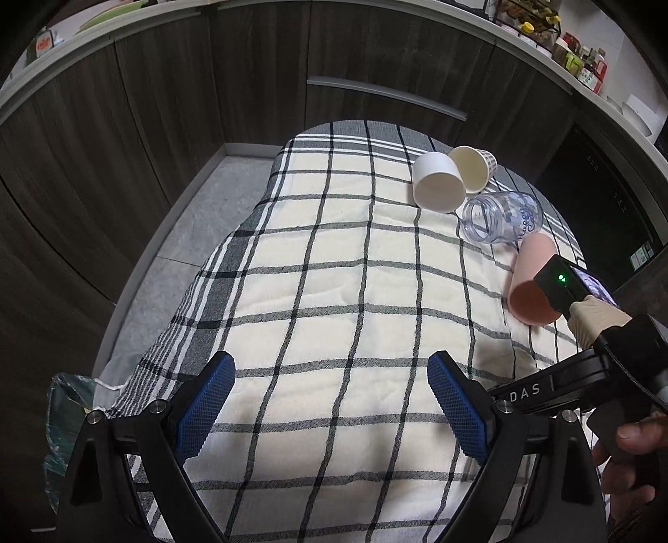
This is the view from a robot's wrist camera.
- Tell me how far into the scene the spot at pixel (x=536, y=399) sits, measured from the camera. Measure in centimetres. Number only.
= 10.0
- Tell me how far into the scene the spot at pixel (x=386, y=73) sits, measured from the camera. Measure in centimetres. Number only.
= 63.2
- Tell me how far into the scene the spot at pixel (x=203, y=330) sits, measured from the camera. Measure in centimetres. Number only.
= 20.4
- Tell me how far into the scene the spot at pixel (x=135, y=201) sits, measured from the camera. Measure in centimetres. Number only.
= 57.6
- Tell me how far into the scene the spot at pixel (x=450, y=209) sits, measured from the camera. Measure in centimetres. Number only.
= 29.7
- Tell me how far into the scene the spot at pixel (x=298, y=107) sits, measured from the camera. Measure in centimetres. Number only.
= 80.7
